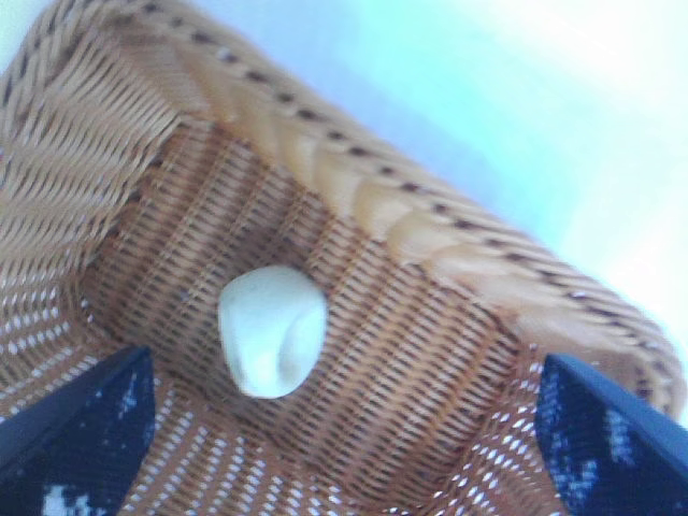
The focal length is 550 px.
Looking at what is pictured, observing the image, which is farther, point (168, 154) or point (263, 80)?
point (168, 154)

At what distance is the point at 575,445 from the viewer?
103mm

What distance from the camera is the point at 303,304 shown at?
268 mm

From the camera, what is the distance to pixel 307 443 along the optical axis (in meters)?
0.301

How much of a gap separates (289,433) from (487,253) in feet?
0.529

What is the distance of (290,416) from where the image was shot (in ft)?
0.984

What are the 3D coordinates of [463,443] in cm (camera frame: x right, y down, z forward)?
(6.8, 10.5, 29.7)

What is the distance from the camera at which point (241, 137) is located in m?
0.279

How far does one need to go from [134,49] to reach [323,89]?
100mm

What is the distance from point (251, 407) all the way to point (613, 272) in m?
0.211

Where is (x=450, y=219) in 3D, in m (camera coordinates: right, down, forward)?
(0.042, -0.012, 0.204)

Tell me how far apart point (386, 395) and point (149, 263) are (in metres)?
0.146

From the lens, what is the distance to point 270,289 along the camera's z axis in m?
0.265

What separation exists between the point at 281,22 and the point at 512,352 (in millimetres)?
212

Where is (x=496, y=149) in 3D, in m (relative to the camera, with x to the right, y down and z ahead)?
(0.082, -0.053, 0.283)

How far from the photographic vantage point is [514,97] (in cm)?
28.2

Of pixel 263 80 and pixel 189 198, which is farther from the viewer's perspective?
pixel 189 198

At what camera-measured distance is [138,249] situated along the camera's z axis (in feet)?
0.955

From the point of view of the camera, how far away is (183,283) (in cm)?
29.3

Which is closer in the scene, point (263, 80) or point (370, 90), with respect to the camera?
point (263, 80)

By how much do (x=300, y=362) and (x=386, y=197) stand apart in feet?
0.331
